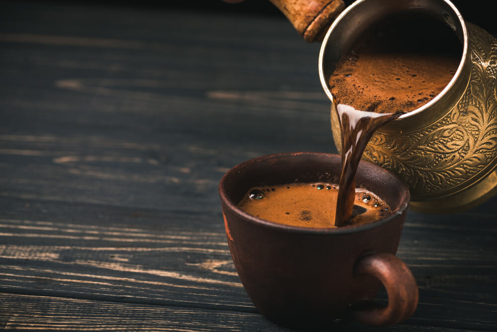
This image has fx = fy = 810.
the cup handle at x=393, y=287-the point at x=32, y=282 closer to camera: the cup handle at x=393, y=287
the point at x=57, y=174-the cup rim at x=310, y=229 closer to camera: the cup rim at x=310, y=229
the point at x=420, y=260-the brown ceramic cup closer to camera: the brown ceramic cup
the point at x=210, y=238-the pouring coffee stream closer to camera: the pouring coffee stream
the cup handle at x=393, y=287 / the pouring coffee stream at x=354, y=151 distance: 68 millimeters
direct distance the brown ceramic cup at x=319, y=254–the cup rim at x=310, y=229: 12 millimeters
